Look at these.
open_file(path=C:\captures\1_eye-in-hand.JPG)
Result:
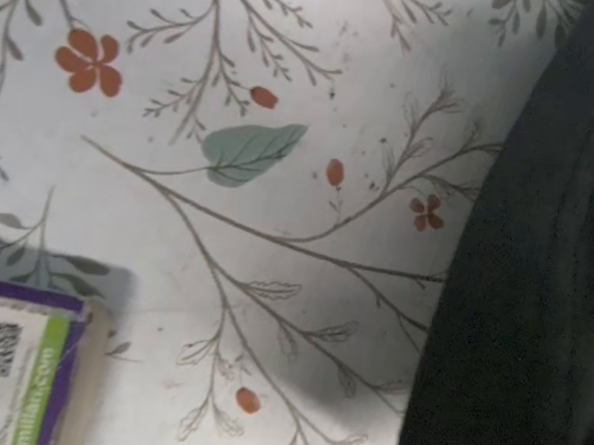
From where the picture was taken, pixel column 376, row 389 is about 17 centimeters away.
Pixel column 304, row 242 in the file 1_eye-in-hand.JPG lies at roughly 17 centimeters from the camera.
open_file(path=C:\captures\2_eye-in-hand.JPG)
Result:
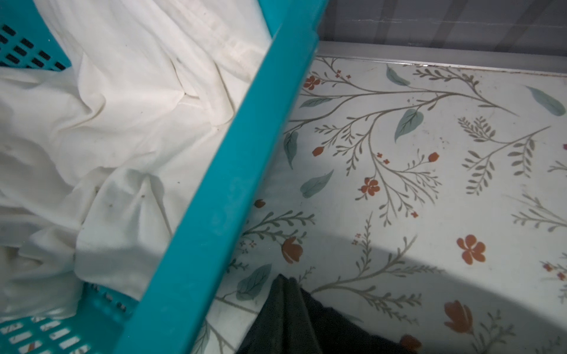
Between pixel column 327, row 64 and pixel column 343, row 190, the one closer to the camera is pixel column 343, row 190.
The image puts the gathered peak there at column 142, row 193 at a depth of 15 centimeters.
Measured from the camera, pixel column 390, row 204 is 15 centimeters away.
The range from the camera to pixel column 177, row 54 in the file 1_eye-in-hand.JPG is 17 centimeters.
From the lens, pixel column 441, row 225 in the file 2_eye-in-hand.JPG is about 14 centimeters away.
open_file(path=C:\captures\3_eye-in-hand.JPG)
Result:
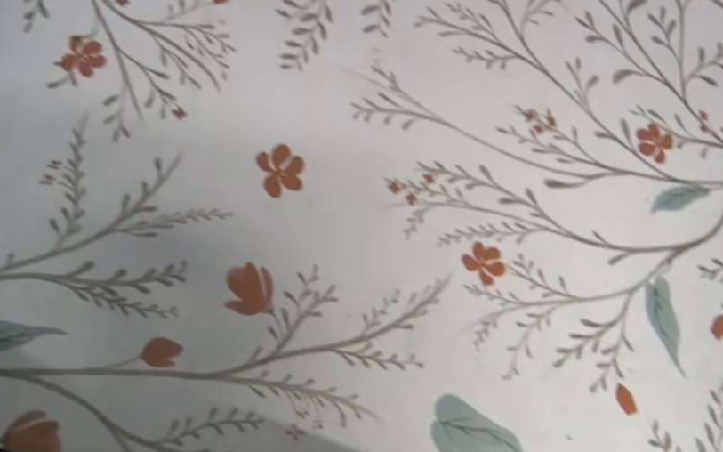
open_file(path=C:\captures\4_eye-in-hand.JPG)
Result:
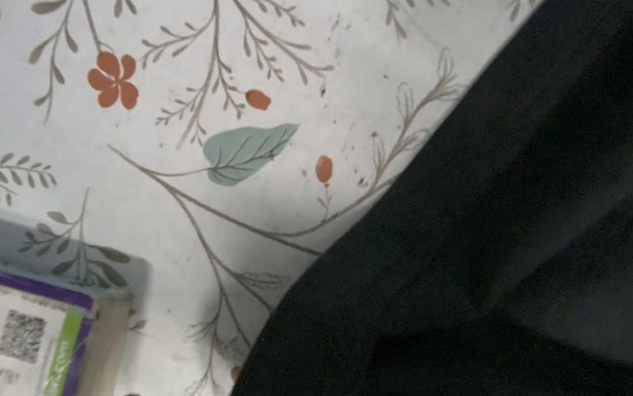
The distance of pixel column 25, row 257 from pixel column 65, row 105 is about 5 centimeters.
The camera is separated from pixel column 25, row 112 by 12 centimeters.
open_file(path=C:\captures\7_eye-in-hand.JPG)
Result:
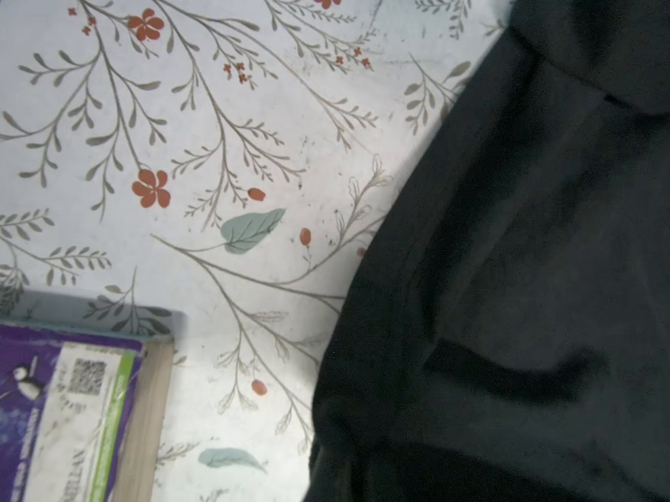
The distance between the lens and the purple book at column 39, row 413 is 12 centimeters.
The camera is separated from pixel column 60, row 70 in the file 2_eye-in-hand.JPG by 21 centimeters.
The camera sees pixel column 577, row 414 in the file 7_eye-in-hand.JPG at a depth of 13 centimeters.
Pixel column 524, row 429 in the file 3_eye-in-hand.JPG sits 19 centimeters from the camera.
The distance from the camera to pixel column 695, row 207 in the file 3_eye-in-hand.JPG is 25 centimeters.
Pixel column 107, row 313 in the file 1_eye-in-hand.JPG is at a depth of 16 centimeters.
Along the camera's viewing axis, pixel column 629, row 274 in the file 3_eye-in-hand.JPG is 23 centimeters out.
